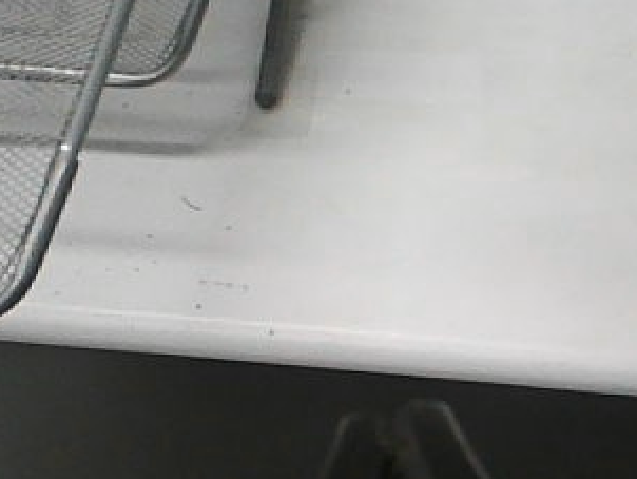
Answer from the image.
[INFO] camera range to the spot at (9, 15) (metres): 0.505
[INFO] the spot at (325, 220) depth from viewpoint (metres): 0.432
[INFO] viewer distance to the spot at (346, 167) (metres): 0.445
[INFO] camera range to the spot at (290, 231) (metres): 0.431
